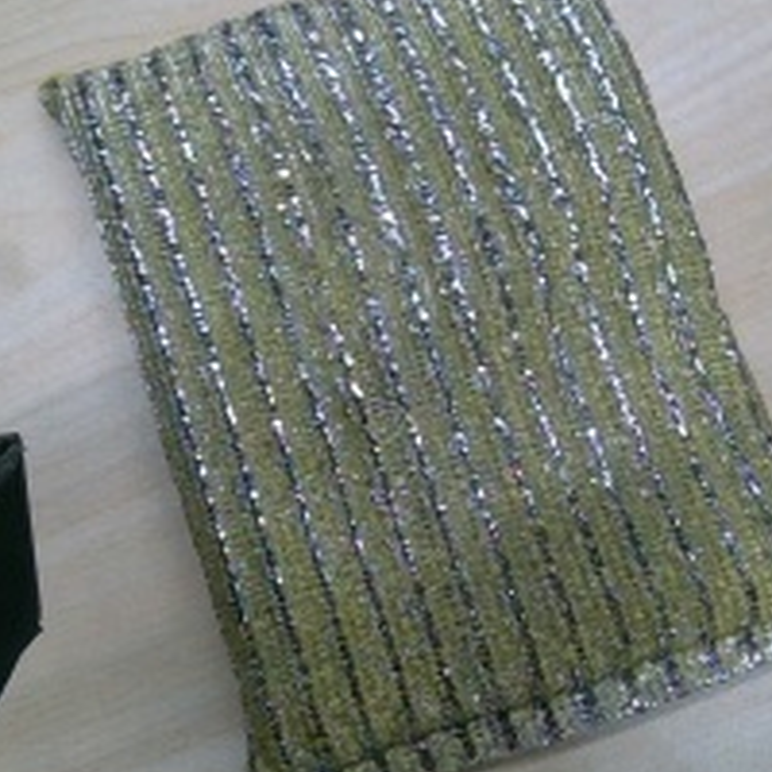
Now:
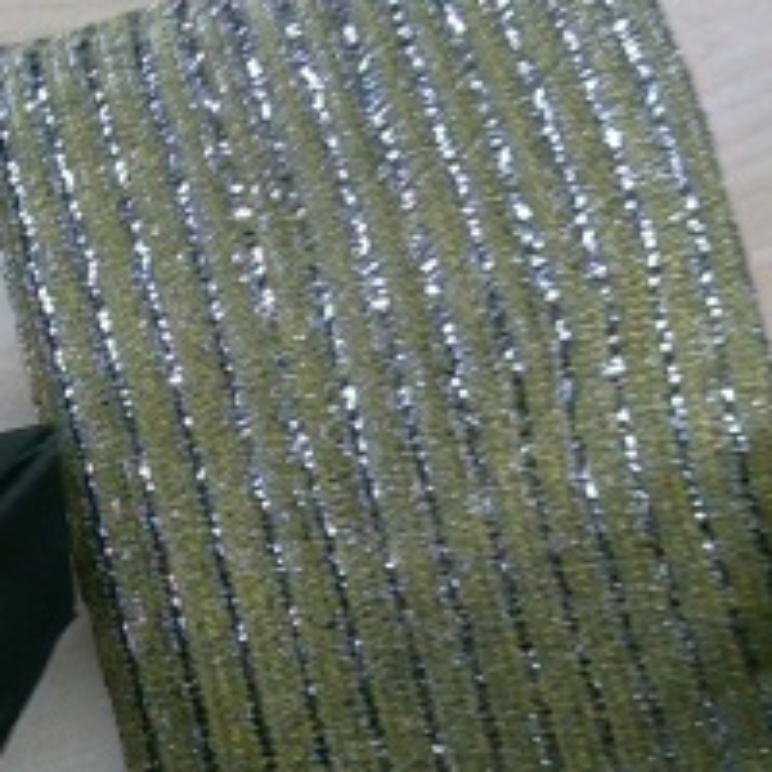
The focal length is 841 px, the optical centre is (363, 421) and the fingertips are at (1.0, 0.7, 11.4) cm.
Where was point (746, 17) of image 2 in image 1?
out of view
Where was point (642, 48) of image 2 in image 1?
[586, 24]
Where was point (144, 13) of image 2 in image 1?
[198, 35]
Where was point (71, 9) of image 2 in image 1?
[140, 39]
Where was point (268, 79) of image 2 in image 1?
[297, 73]
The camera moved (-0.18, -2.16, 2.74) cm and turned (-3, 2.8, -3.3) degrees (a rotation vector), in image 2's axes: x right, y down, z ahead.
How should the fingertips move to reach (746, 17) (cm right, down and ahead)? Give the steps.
In image 1: out of view, so can't triangulate
Estimated depth ≈ 12.6 cm
Right of the camera = (x − centre x) × depth ÷ focal length = (746 − 363) × 12.6 ÷ 841 = 5.7 cm
Down from the camera = (y − centre y) × depth ÷ focal length = (17 − 421) × 12.6 ÷ 841 = -6.1 cm
From the fingertips = (right, down, depth) − fingertips = (5.7, -6.1, 12.6) − (1.0, 0.7, 11.4) = (4.7, -6.8, 1.2) cm
Between the fingers? no
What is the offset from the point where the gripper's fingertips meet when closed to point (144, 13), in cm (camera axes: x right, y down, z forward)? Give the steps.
In image 1: (198, 35)
Lens distortion: small
Without the rotation = (198, 35) rotated by (3, -2.8, 3.3) degrees = (175, -35)
Disparity in y = -35 − 13 = -48 px
Pixels from centre = -35 − 421 = -456 px
Depth = (focal length × move down − pixels from centre × move ahead) ÷ disparity = (841 × (-2.16) − (-456) × 2.74) ÷ (-48) = (-1816.56 − (-1249.44)) ÷ (-48) = -567.12 ÷ (-48) = 11.8 cm
Right of the camera = (x − centre x) × depth ÷ focal length = (144 − 363) × 11.8 ÷ 841 = -3.1 cm
Down from the camera = (y − centre y) × depth ÷ focal length = (13 − 421) × 11.8 ÷ 841 = -5.7 cm
From the fingertips = (right, down, depth) − fingertips = (-3.1, -5.7, 11.8) − (1.0, 0.7, 11.4) = (-4.1, -6.4, 0.4) cm
Between the fingers? no
